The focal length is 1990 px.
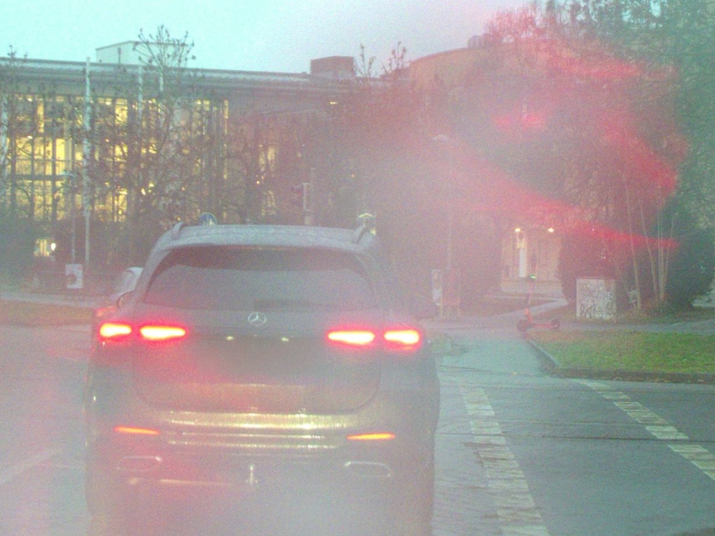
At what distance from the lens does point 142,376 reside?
959 cm

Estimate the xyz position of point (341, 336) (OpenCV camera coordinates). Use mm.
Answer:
(-78, 329, 9612)

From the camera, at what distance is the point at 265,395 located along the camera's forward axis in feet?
31.5

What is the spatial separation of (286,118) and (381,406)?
1455mm

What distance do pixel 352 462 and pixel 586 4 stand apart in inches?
852

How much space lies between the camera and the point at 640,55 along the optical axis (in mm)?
29023

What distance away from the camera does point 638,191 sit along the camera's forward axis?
5468cm

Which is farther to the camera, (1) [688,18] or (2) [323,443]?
(1) [688,18]

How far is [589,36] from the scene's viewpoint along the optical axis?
102 ft

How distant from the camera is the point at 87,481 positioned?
9.57 meters

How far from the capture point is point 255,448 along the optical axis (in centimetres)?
956

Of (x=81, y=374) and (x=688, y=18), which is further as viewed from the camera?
(x=688, y=18)

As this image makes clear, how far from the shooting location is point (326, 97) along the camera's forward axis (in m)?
9.59

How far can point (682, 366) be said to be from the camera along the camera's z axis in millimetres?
27512

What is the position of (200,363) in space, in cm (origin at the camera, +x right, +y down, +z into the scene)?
(-76, 45, 957)

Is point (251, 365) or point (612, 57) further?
point (612, 57)

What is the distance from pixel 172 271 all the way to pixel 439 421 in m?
1.48

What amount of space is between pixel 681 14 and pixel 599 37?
2527 mm

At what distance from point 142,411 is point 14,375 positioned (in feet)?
2.11

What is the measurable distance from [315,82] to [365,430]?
1.68 m

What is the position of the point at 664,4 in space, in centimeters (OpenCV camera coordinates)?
(485, -414, 3155)
